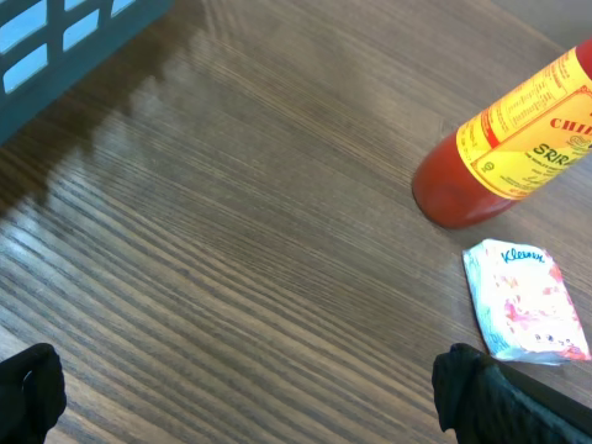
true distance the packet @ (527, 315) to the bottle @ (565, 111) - 4.6 in.
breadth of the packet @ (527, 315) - 2.3 in.
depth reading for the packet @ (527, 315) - 9.3 in.
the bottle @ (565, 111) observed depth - 7.8 in.
